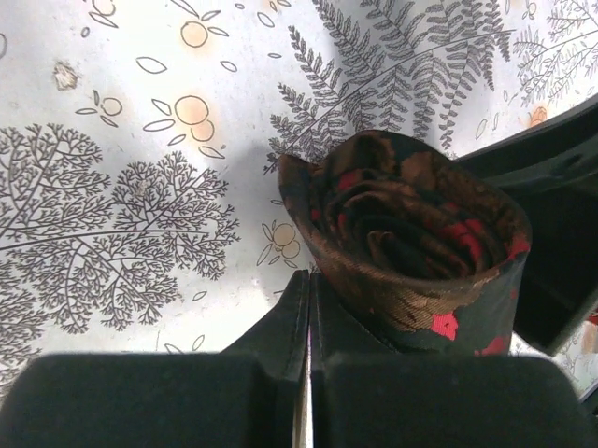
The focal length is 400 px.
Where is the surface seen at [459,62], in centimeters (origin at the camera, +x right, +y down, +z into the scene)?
(8.0, -8.0, 19.6)

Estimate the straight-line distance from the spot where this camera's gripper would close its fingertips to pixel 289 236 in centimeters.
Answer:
2.6

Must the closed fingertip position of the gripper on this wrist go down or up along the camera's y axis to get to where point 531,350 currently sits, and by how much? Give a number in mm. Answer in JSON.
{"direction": "down", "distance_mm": 78}

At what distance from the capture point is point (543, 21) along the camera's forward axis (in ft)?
0.727

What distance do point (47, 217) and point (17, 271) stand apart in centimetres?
1.8

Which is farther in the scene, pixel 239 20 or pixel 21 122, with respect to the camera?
pixel 239 20

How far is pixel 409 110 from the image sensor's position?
18.6cm

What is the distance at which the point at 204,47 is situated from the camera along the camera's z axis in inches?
5.31

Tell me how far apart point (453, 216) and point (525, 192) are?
0.023 meters

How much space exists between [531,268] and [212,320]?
117 mm

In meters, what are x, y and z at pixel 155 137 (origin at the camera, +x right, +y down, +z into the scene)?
(-0.047, -0.028, 0.133)

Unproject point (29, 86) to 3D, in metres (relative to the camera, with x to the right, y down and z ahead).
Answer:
(-0.075, -0.038, 0.114)

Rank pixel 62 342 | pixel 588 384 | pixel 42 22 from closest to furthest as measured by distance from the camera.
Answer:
pixel 42 22
pixel 62 342
pixel 588 384

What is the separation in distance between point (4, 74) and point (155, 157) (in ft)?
0.144

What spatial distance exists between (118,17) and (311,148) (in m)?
0.079

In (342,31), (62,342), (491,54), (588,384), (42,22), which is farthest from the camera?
(588,384)

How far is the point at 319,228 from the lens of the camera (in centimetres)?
12.6

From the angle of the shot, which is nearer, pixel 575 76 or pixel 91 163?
pixel 91 163

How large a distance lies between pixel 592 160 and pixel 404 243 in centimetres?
5.6

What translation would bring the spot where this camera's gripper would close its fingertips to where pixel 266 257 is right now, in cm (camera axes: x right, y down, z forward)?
(-1.8, -0.7, 1.5)

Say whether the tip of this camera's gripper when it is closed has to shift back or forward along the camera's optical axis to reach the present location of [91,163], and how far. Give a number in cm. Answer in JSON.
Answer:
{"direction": "back", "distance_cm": 2.3}

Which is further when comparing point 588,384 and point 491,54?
point 588,384

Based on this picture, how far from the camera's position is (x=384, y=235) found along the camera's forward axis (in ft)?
0.424

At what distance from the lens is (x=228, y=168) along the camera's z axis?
0.486 feet

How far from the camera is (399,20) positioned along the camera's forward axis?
172mm

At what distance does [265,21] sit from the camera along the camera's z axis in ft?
0.470

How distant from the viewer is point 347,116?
16.9 centimetres
